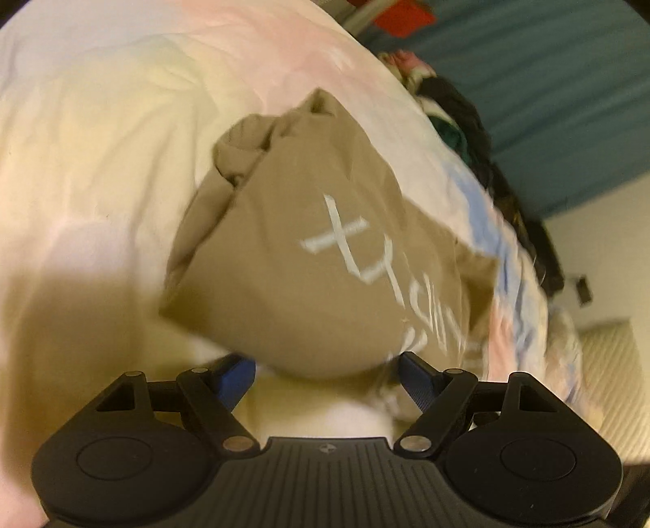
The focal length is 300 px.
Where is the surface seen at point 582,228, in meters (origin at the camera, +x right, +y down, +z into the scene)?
(1.667, -0.359, 1.465)

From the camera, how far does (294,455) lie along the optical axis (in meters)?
0.057

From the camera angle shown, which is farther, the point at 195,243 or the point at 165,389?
the point at 195,243

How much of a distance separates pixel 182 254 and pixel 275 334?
0.203 feet

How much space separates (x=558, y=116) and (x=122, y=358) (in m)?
2.024

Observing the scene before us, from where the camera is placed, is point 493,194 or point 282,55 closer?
point 282,55

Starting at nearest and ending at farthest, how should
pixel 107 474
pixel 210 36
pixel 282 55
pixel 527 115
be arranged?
pixel 107 474 → pixel 210 36 → pixel 282 55 → pixel 527 115

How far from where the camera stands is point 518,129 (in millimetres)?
1342

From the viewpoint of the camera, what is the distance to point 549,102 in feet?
3.732

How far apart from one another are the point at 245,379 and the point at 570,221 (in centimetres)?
226.0

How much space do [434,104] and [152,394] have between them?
130.1 cm

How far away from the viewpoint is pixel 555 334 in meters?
0.830

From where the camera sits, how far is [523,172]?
1546 mm

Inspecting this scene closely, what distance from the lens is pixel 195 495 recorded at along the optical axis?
4.2 centimetres

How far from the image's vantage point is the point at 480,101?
1.284 meters

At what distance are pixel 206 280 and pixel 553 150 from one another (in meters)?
2.050

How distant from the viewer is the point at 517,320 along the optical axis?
0.565 m

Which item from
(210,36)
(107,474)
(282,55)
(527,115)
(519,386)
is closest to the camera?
(107,474)

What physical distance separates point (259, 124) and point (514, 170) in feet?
6.289

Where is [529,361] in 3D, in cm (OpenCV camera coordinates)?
(42.9, 16.7, 53.4)

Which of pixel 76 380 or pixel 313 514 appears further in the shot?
pixel 76 380

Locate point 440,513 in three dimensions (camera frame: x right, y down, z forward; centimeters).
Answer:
(1.9, 4.0, 3.9)

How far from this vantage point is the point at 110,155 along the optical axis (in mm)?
120
